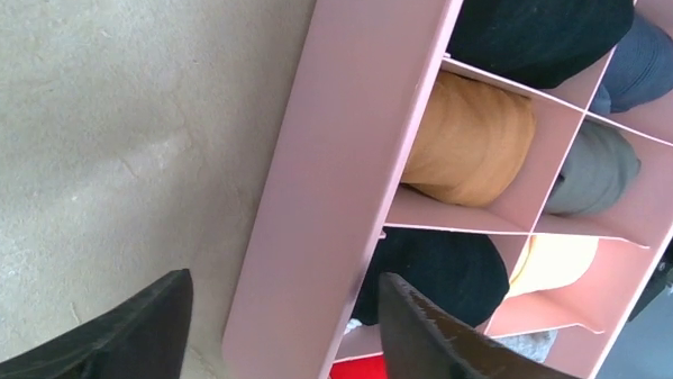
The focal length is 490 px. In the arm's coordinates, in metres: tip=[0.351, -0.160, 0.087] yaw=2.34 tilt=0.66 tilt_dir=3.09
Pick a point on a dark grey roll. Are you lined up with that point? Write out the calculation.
Dark grey roll: pixel (601, 163)
Spot straight below the gripper: (203, 194)
Error right in the picture: about 0.201 m
Error up in the picture: about -0.002 m
Picture right, in the arm's axes = (cos(yaw), sin(yaw)) = (cos(2.34), sin(2.34)) = (-0.696, 0.718)
Picture up, in the arm's axes = (-sin(yaw), cos(yaw)) = (-0.718, -0.696)
Move = error right * picture right + error up * picture up = 0.201 * (-0.696, 0.718) + (-0.002) * (-0.718, -0.696) = (-0.138, 0.146) m
Goal = tip + move = (0.351, -0.160) + (-0.138, 0.146) = (0.213, -0.014) m
Length of the move = sqrt((-0.138)^2 + 0.146^2) = 0.201 m
Lined up (within 0.02 m)? 0.201 >= 0.02, so no
